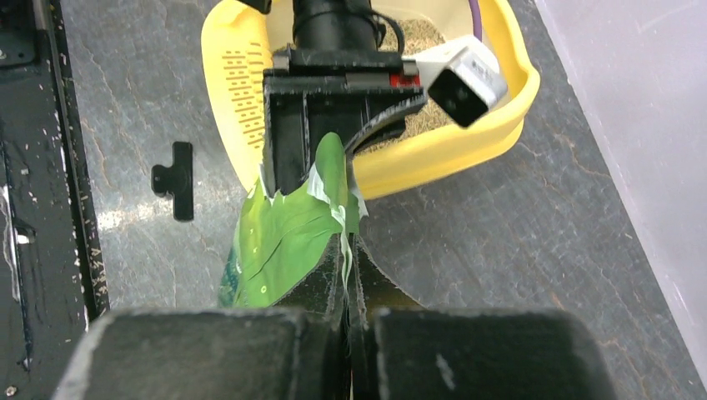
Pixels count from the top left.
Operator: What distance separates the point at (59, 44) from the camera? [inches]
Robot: 18.4 inches
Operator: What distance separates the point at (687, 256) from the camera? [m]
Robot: 0.480 metres
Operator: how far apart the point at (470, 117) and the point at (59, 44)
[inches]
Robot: 21.1 inches
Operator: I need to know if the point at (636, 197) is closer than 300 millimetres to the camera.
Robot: no
